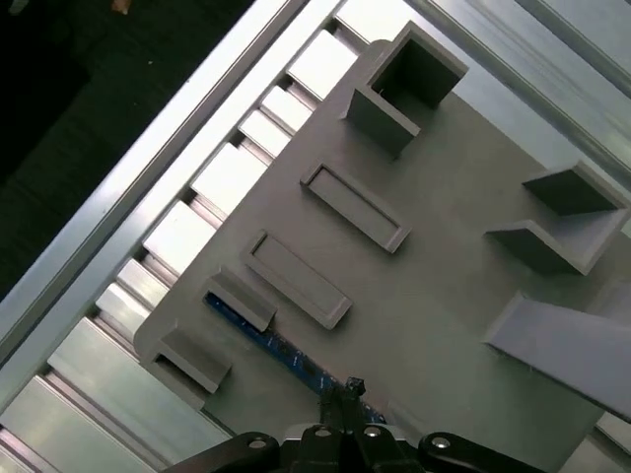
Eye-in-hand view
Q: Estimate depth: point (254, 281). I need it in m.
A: 0.198 meters, roughly.
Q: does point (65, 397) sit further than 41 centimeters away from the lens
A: No.
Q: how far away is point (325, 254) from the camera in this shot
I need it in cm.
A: Its depth is about 20.0 centimeters.
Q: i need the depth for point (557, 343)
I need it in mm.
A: Around 156 millimeters.
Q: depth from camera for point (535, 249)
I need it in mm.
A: Its depth is about 176 millimeters.
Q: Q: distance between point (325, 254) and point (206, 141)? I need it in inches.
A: Close to 3.4 inches.
